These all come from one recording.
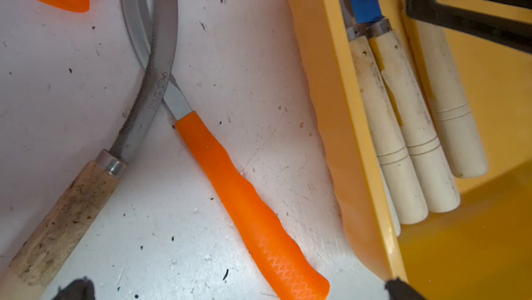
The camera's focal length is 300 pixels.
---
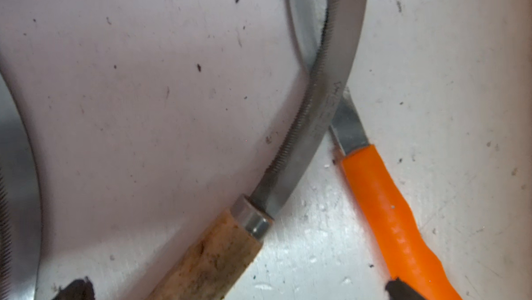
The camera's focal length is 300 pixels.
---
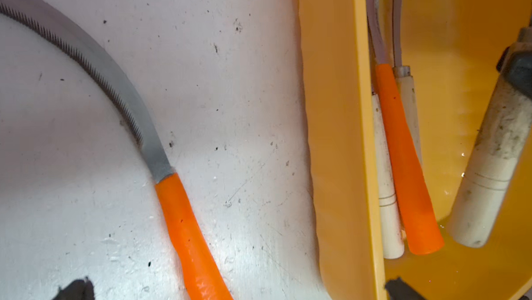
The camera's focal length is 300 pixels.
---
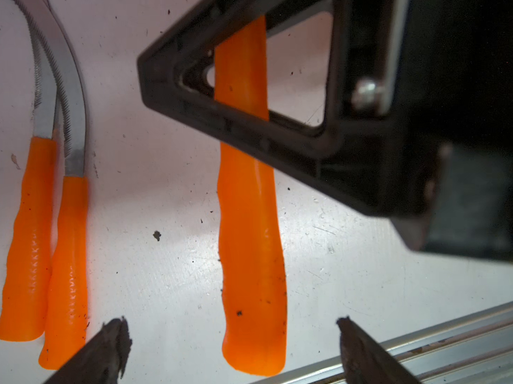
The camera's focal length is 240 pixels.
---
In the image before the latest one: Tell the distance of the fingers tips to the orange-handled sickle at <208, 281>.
~9.3 centimeters
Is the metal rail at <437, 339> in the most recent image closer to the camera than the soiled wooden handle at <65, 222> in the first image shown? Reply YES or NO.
NO
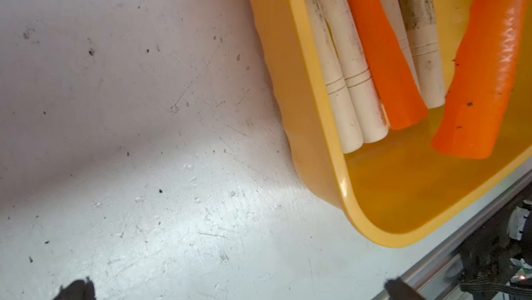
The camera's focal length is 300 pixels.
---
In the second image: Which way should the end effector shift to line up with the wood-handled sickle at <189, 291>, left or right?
Left
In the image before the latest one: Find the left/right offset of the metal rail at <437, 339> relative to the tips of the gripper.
Right: 20.1 centimeters
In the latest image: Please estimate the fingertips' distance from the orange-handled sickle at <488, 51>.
~17.4 centimeters
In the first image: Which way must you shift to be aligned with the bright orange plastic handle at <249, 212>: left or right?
Right
